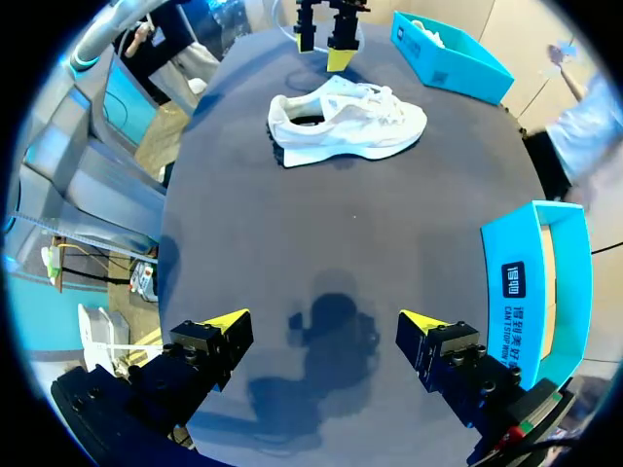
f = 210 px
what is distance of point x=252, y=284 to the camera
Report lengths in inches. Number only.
12.0
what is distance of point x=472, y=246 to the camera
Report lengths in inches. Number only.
11.8
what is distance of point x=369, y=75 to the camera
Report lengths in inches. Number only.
15.8
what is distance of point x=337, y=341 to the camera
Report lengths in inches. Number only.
11.1
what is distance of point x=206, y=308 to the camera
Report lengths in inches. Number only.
11.8
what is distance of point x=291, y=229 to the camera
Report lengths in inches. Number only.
12.7
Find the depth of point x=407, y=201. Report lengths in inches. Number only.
12.7
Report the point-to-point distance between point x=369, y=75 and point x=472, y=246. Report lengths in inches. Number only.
18.9
